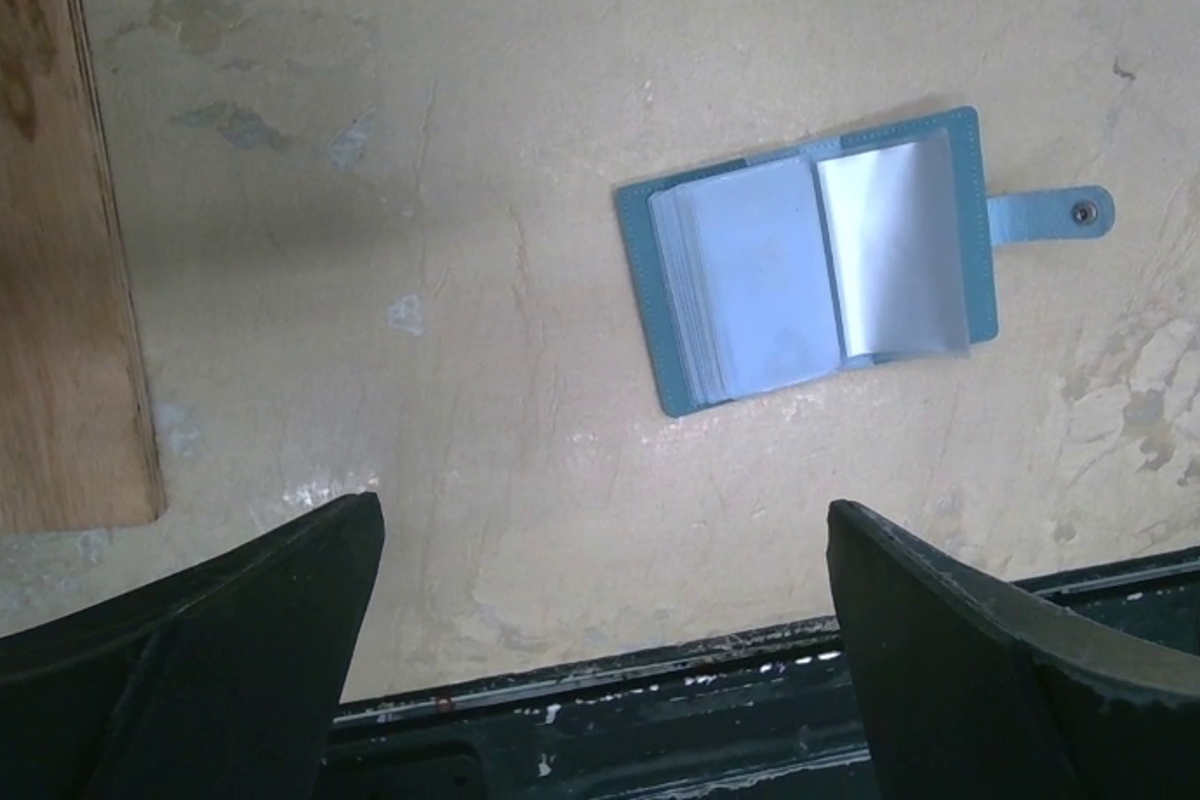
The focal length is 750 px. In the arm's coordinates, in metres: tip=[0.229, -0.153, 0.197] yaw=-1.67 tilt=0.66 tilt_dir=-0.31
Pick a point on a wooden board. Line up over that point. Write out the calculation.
Wooden board: pixel (23, 430)
Going straight down, the gripper lands at: (550, 358)
Gap right in the image ≈ -0.205 m
Gap up in the image ≈ -0.021 m
Image right, in the arm's axes = (cos(yaw), sin(yaw)) = (cos(-1.67), sin(-1.67)) = (-0.099, -0.995)
Image up, in the arm's axes = (-sin(yaw), cos(yaw)) = (0.995, -0.099)
Move = gap right × image right + gap up × image up = -0.205 × (-0.099, -0.995) + (-0.021) × (0.995, -0.099) = (-0.001, 0.206) m
Target = tip + move = (0.229, -0.153) + (-0.001, 0.206) = (0.228, 0.053) m
Distance to move = √((-0.001)² + 0.206²) = 0.206 m
Already lined up (within 0.02 m)? 0.206 ≥ 0.02, so no
